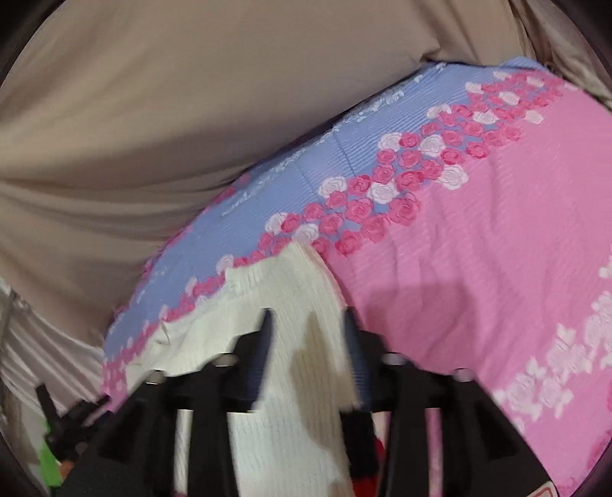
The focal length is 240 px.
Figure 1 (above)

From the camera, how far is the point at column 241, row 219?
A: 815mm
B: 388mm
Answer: B
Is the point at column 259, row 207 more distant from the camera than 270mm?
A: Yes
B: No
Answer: A
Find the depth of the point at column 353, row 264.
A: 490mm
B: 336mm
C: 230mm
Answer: C
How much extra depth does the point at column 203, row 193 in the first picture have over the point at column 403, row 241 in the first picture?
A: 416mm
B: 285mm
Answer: B
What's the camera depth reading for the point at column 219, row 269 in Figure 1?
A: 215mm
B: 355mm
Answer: B
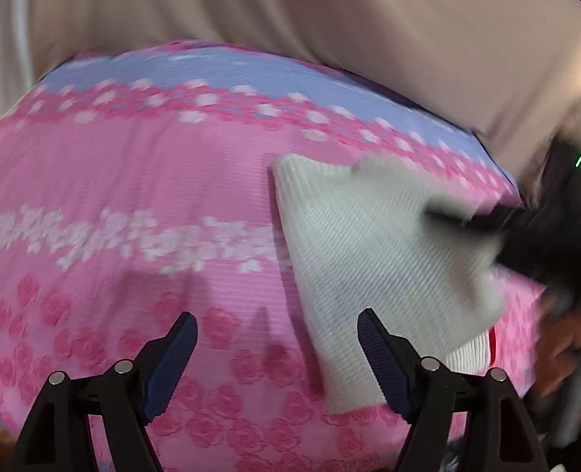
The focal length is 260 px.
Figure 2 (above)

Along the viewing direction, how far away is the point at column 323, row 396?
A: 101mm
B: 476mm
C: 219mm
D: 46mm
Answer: C
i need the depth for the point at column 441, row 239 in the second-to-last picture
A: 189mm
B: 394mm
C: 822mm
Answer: A
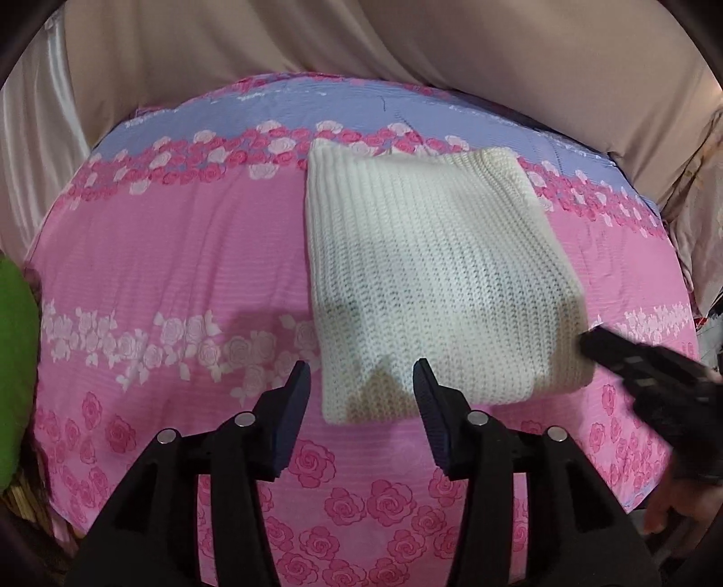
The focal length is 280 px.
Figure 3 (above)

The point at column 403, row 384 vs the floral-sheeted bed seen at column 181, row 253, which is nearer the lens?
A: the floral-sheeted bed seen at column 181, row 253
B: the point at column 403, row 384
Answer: B
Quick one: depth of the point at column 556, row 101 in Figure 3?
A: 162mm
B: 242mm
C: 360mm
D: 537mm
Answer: C
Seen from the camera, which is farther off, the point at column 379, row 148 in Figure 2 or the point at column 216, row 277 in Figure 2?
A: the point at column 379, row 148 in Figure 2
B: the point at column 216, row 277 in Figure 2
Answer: A
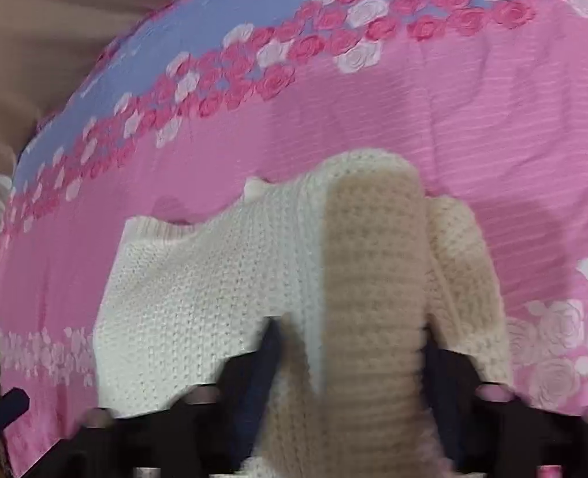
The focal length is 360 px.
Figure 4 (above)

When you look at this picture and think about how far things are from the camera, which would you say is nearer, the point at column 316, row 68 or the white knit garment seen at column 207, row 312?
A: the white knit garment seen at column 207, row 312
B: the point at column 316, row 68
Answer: A
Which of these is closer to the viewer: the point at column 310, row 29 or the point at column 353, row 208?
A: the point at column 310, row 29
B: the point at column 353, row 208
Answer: B
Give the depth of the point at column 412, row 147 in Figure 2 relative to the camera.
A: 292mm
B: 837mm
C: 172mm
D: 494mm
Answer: D
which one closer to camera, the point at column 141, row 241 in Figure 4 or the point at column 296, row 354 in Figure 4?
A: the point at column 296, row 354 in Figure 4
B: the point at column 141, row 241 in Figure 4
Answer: A
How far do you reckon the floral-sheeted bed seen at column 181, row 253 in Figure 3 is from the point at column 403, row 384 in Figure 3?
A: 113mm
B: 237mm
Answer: B
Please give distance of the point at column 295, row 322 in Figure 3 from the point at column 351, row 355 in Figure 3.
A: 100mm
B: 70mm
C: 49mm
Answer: B
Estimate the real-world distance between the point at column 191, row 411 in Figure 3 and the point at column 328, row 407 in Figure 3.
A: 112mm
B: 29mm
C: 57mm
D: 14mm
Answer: A
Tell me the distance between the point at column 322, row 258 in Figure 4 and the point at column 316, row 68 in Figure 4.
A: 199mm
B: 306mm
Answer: A
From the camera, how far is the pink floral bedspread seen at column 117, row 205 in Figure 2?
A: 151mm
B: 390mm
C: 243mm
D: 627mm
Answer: C
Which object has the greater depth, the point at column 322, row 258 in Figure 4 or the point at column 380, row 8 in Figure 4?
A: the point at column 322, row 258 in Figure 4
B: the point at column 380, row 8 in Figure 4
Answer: B
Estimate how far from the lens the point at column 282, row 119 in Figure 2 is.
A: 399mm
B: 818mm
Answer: A
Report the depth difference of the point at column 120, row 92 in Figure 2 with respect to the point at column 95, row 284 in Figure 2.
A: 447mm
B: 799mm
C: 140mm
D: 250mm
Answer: C
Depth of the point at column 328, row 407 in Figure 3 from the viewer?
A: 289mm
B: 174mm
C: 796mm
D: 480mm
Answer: B
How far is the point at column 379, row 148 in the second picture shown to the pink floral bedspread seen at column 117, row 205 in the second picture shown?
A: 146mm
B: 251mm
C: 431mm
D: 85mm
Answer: C
